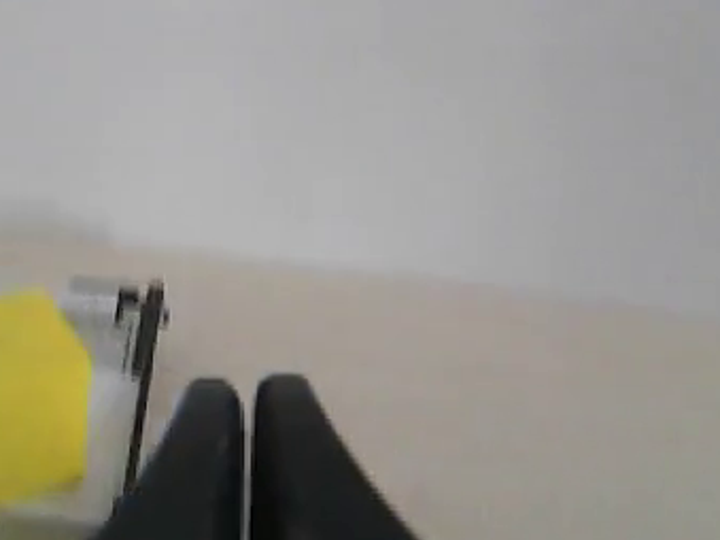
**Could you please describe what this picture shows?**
This blurry picture shows two dark gripper fingers at the bottom, a bright yellow object beside a thin black upright piece on the left, and a plain beige surface with a pale grey background behind it.

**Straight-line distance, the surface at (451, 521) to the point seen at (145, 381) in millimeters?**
Around 167mm

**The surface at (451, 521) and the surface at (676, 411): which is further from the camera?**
The surface at (676, 411)

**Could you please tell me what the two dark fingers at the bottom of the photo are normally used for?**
They are normally used for gripping and holding objects.

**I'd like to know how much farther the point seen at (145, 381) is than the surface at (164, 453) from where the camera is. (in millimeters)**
Around 431mm

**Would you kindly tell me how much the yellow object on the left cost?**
I'm sorry, but I can't tell its price from the photo.

